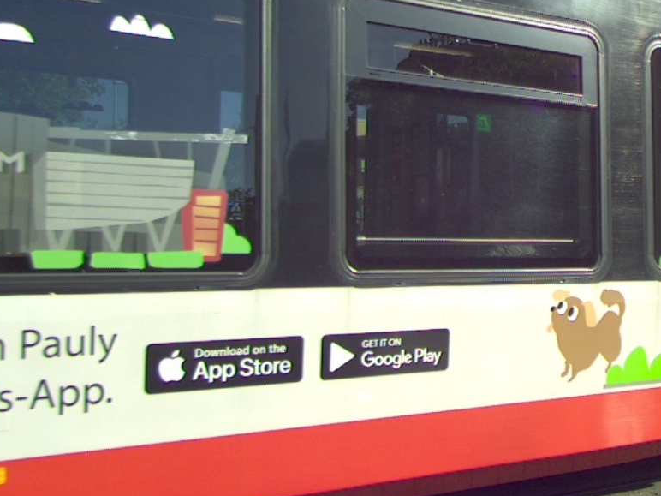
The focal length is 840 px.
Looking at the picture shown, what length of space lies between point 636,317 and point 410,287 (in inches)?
54.9

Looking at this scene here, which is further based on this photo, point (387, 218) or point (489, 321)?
point (489, 321)

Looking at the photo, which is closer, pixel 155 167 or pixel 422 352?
pixel 155 167

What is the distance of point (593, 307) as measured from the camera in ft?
13.7

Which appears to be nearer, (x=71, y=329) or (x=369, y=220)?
(x=71, y=329)

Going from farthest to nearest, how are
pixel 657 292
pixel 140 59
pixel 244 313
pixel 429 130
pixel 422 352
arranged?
pixel 429 130 → pixel 140 59 → pixel 657 292 → pixel 422 352 → pixel 244 313

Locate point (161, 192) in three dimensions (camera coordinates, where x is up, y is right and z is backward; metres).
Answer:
(0.20, -0.62, -3.36)

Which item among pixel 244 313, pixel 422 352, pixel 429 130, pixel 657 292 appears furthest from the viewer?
pixel 429 130

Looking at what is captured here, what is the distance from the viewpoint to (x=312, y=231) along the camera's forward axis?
3.56 metres

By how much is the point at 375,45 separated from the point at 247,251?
3.40ft

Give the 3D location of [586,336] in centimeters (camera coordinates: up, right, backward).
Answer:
(-44, 131, -418)

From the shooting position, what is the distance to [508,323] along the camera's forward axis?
3.95 m

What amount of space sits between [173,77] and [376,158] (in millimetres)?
2502

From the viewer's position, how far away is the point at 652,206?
14.0 feet

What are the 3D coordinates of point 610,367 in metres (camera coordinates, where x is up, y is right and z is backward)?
(-0.60, 1.46, -4.24)

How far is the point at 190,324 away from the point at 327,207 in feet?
2.44

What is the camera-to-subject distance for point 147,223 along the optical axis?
11.0ft

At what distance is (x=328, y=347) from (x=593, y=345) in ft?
4.81

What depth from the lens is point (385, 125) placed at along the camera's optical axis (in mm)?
3753

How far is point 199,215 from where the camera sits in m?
3.39

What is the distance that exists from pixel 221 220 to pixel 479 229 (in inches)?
136

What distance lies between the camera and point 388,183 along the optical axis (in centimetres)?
369

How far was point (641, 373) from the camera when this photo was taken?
170 inches
